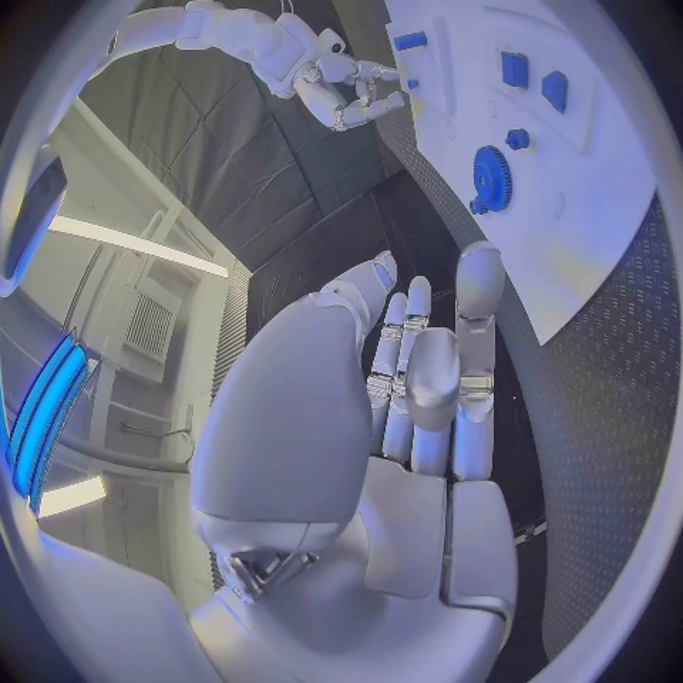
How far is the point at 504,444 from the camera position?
0.44 m

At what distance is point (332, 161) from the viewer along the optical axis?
97.3 centimetres

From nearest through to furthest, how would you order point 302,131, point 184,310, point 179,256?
point 302,131 → point 179,256 → point 184,310

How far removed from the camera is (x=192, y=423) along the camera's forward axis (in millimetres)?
1231

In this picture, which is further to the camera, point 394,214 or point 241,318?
point 241,318

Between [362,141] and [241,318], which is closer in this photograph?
[362,141]

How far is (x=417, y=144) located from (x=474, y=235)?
8.13 inches

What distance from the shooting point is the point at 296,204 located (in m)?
1.13

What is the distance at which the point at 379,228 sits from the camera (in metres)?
0.95

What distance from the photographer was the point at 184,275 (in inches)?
71.00

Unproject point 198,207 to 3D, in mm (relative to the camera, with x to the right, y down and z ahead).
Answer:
(-980, -734, 964)

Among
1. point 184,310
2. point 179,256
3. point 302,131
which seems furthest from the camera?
point 184,310

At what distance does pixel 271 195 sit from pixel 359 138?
0.61m

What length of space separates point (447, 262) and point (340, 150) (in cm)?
81.1

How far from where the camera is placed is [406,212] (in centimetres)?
90.3

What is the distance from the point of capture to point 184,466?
3.750 feet

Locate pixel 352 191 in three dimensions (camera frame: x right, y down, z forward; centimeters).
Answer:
(5.4, -79.7, 112.3)

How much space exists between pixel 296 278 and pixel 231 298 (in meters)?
0.73

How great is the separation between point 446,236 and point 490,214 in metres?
0.69

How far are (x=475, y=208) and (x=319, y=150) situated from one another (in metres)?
1.10

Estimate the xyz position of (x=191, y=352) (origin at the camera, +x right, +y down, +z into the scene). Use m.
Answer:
(-1.442, 0.070, 1.494)

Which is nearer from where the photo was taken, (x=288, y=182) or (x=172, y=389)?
(x=288, y=182)

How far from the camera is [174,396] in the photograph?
1420mm
